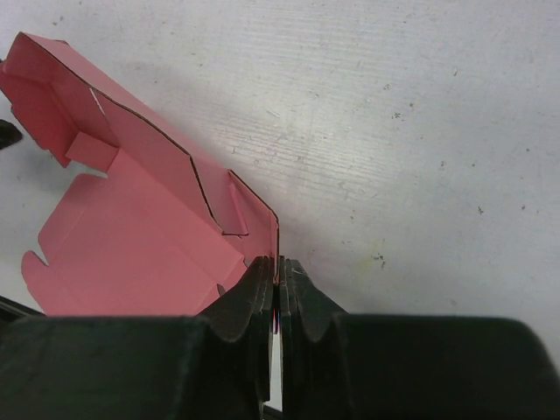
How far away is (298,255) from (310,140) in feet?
0.23

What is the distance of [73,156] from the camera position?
0.748 feet

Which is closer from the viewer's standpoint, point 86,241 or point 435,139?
point 435,139

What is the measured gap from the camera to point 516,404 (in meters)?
0.03

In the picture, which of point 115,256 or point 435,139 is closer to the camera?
point 435,139

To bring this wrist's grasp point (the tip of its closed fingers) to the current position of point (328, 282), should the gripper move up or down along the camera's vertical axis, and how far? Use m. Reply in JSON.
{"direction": "down", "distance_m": 0.025}

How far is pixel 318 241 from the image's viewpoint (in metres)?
0.21

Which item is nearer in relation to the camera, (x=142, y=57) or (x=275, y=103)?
(x=275, y=103)

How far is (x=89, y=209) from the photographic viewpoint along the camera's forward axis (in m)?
0.24

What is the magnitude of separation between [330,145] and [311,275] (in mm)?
79

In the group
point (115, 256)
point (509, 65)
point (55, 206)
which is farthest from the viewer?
point (55, 206)

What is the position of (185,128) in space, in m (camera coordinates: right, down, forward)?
(-0.063, -0.054, 0.232)

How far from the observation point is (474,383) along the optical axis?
2.8cm

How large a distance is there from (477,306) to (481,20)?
0.526ft

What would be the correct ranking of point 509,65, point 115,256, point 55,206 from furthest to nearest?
point 55,206 > point 115,256 > point 509,65

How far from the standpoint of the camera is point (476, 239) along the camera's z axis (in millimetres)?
188

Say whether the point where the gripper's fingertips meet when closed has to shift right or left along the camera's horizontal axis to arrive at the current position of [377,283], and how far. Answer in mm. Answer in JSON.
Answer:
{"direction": "right", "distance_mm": 60}

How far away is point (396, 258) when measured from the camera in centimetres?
19.7

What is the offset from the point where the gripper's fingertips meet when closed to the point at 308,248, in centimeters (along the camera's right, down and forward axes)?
(2.1, 0.5, 5.9)

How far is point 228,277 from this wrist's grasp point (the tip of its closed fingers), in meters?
0.07

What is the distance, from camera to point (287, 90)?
0.711 ft

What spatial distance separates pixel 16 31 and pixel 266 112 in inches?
8.67

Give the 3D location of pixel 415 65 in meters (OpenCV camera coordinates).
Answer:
(0.080, -0.084, 0.200)

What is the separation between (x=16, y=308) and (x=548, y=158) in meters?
0.36

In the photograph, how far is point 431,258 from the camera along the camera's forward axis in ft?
0.63

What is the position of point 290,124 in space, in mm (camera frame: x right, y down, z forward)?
(7, -52, 215)

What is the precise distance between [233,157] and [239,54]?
68 mm
